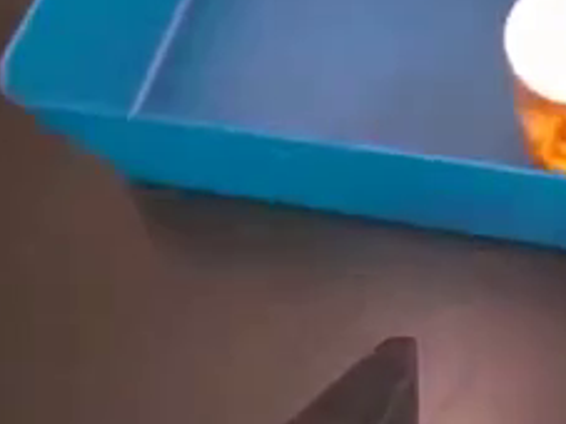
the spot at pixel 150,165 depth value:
0.327 m
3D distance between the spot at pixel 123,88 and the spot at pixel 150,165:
0.054 m
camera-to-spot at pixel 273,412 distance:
0.292 m
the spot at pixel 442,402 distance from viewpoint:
0.273 m
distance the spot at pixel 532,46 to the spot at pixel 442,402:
0.124 m
